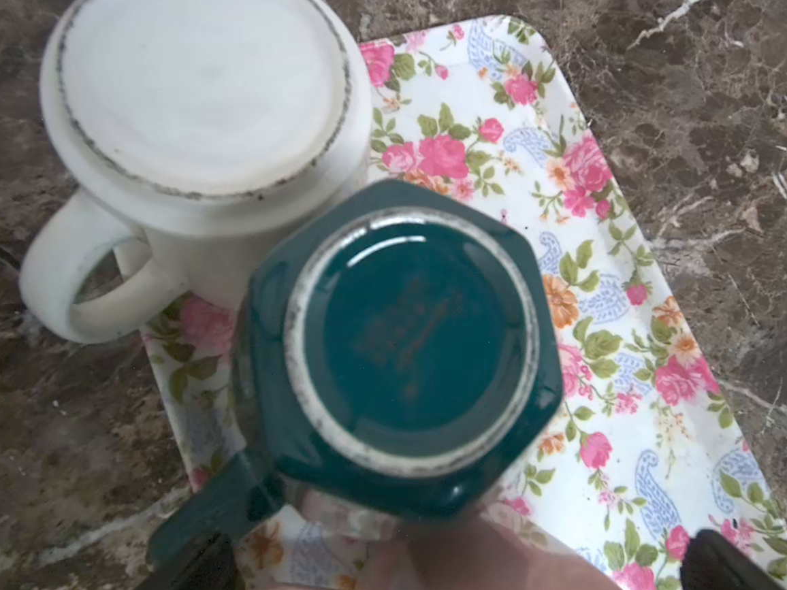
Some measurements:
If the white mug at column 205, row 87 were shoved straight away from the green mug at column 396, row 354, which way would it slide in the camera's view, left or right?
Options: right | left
left

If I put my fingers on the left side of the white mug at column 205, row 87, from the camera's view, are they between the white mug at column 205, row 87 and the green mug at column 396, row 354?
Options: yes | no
no

